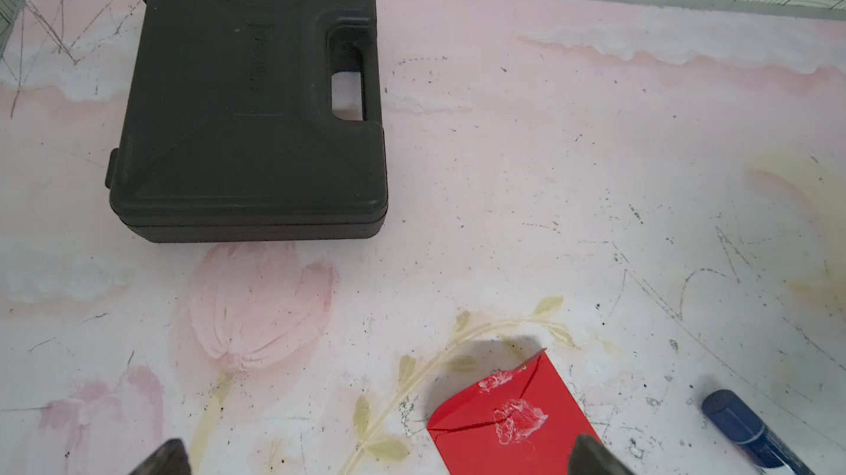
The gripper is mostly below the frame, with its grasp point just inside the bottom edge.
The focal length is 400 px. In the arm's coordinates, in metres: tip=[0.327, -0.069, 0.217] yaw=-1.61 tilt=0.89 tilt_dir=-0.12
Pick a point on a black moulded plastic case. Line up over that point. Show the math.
Black moulded plastic case: pixel (249, 94)
Spot straight below the gripper: (351, 438)
Offset right in the image: about -0.081 m
Offset up in the image: about 0.215 m
Image right, in the arm's axes = (cos(yaw), sin(yaw)) = (cos(-1.61), sin(-1.61)) = (-0.039, -0.999)
Image up, in the arm's axes = (-sin(yaw), cos(yaw)) = (0.999, -0.039)
Move = offset right * image right + offset up * image up = -0.081 * (-0.039, -0.999) + 0.215 * (0.999, -0.039) = (0.218, 0.073) m
Goal = tip + move = (0.327, -0.069) + (0.218, 0.073) = (0.545, 0.004) m
Distance to move = sqrt(0.218^2 + 0.073^2) = 0.230 m
Lined up to begin with (within 0.02 m)? 0.230 >= 0.02, so no
